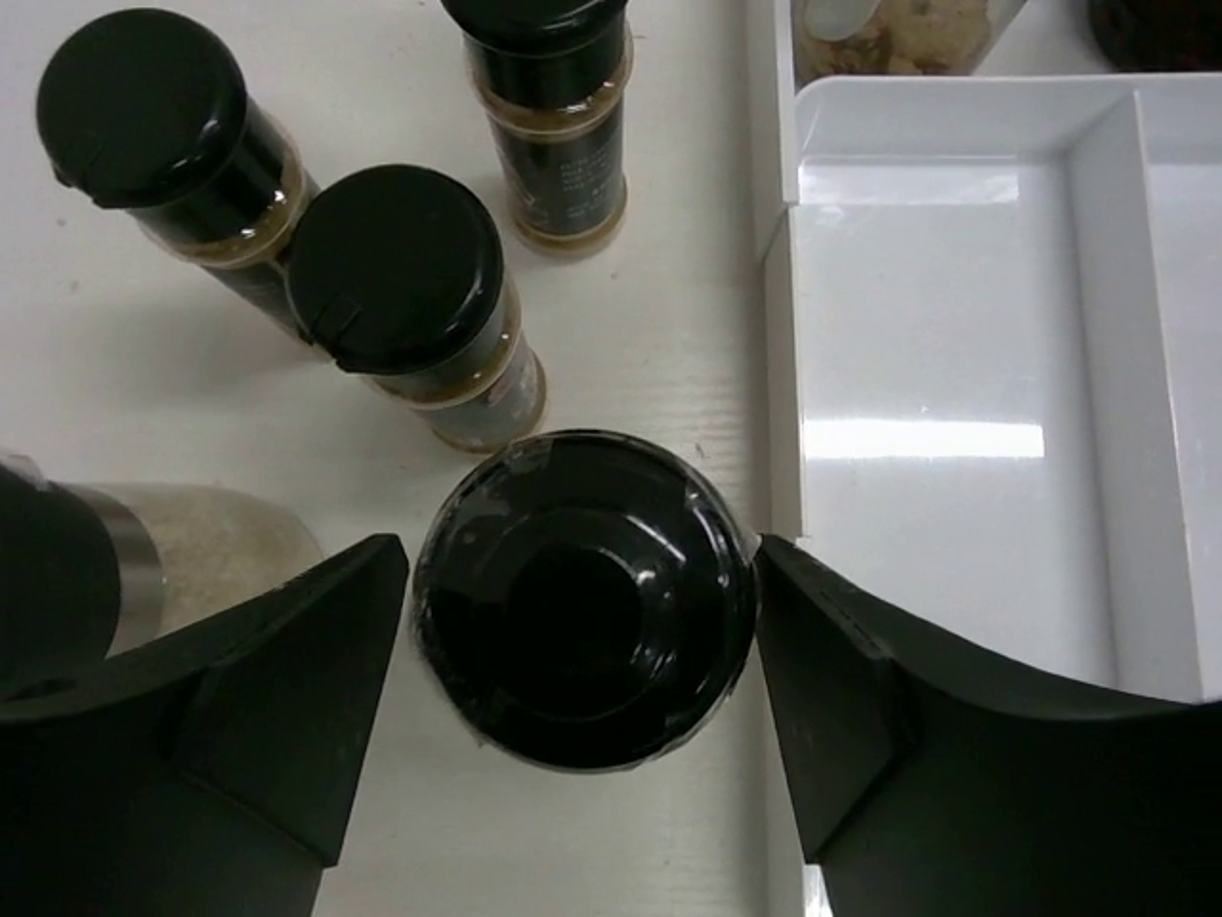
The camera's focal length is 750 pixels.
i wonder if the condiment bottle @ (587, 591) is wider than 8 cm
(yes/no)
No
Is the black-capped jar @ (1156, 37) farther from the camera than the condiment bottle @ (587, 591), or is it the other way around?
The black-capped jar
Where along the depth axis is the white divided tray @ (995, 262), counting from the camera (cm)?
Around 23.8 cm
